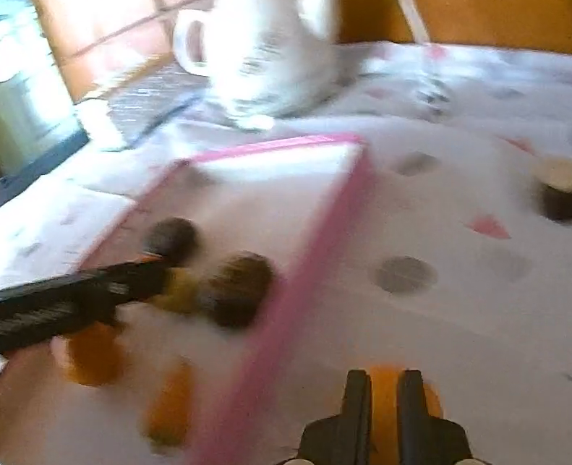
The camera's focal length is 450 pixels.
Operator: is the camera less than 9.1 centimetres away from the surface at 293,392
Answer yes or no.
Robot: no
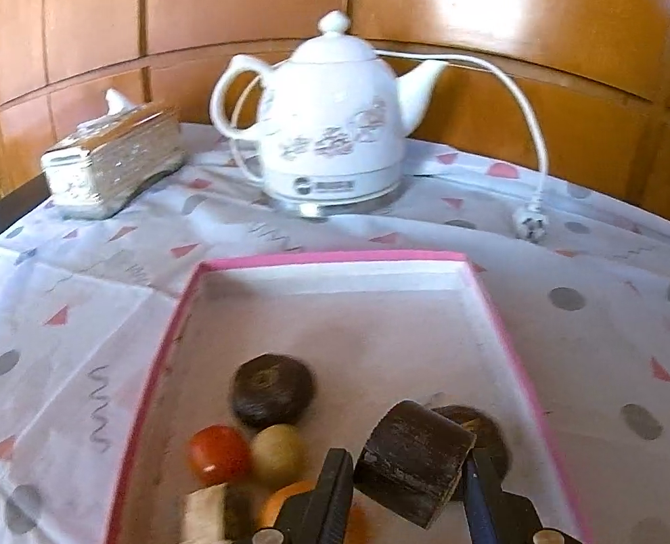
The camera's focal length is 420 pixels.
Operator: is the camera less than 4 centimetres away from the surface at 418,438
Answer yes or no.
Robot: no
